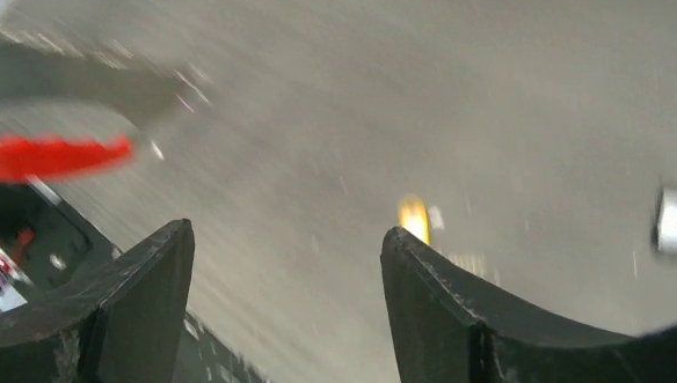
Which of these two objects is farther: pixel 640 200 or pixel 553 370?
pixel 640 200

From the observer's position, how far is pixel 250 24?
1.642ft

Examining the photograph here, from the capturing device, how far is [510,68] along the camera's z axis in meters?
0.433

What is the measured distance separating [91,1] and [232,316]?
1.332 feet

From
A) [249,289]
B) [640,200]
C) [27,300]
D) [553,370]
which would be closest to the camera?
[553,370]

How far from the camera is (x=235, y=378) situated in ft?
1.399

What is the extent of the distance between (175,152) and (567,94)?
0.356 meters

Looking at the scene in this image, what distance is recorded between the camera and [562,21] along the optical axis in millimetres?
432

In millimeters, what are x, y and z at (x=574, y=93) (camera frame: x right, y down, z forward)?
(189, -80, 418)

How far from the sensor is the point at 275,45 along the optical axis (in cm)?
48.9

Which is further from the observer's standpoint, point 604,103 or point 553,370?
point 604,103

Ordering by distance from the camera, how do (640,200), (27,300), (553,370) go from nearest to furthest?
(553,370), (640,200), (27,300)

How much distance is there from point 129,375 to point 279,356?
34.6cm

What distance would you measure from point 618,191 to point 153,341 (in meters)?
0.382

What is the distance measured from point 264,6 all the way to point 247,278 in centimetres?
27.3

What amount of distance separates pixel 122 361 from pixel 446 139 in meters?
0.374

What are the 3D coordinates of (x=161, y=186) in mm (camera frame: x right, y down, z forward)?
(-175, -5, 483)

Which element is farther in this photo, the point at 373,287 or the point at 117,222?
the point at 117,222

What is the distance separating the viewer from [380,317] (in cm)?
41.3

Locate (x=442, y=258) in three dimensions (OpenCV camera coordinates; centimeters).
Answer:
(2.3, 1.5, 11.6)

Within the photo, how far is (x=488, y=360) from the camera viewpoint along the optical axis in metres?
0.074

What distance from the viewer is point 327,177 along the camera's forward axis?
17.64 inches

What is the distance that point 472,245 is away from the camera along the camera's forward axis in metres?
0.410
